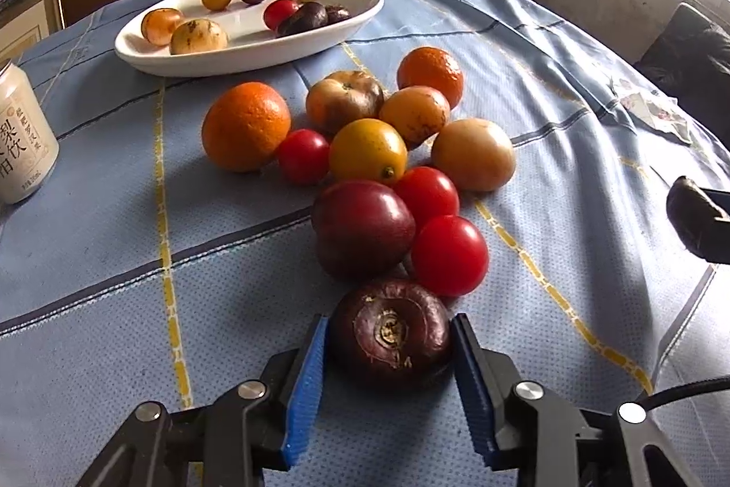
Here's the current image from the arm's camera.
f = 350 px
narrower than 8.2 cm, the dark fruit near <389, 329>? Yes.
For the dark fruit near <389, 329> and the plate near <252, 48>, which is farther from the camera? plate
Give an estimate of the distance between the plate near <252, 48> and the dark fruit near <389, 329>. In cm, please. 19.1
